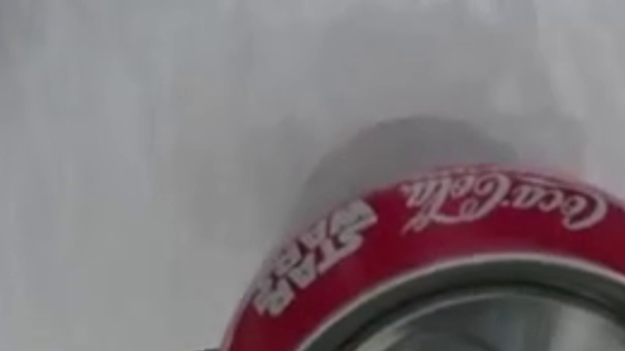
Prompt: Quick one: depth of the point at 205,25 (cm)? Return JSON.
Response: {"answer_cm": 19.4}

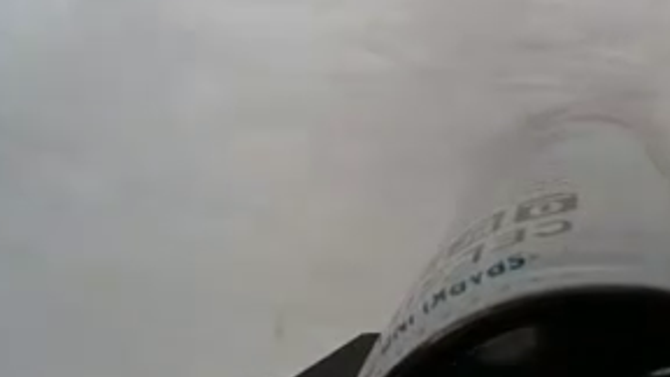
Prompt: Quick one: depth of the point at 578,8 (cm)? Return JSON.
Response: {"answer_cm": 19.6}

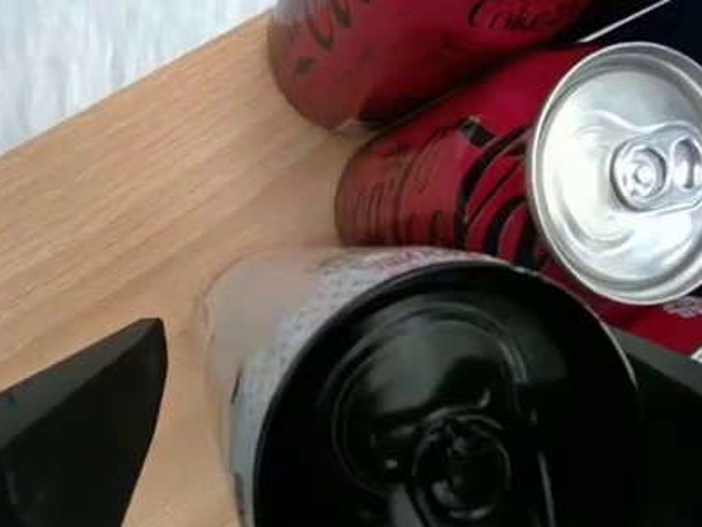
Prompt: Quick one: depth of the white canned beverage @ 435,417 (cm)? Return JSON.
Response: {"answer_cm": 7.7}

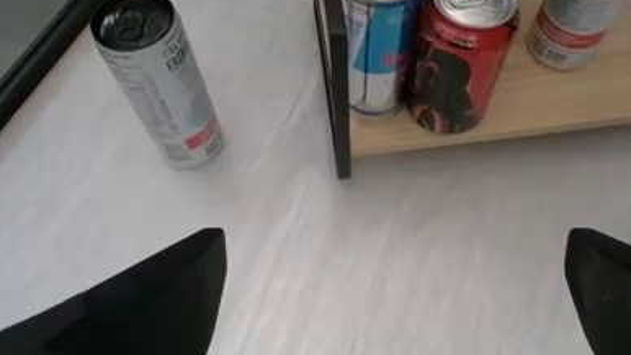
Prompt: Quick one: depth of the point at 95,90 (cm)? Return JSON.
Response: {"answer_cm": 51.1}

